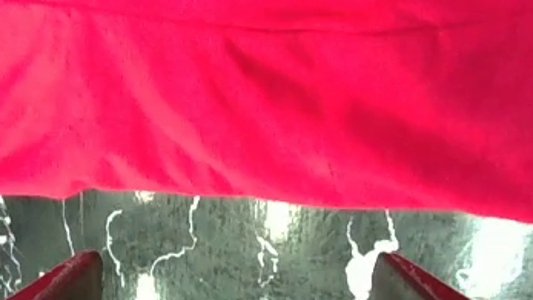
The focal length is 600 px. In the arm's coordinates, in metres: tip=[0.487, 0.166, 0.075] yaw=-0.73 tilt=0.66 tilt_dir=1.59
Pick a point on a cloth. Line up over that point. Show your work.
Cloth: pixel (344, 10)
Going straight down, the gripper lands at: (314, 188)
Gap right in the picture: about 0.006 m
Gap up in the picture: about 0.055 m
Picture right, in the arm's axes = (cos(yaw), sin(yaw)) = (cos(-0.73), sin(-0.73)) = (0.745, -0.667)
Picture up, in the arm's axes = (-sin(yaw), cos(yaw)) = (0.667, 0.745)
Move = gap right * picture right + gap up * picture up = 0.006 * (0.745, -0.667) + 0.055 * (0.667, 0.745) = (0.041, 0.037) m
Goal = tip + move = (0.487, 0.166) + (0.041, 0.037) = (0.528, 0.203) m
Distance to move = sqrt(0.041^2 + 0.037^2) = 0.055 m
Already lined up (within 0.02 m)? 0.055 >= 0.02, so no
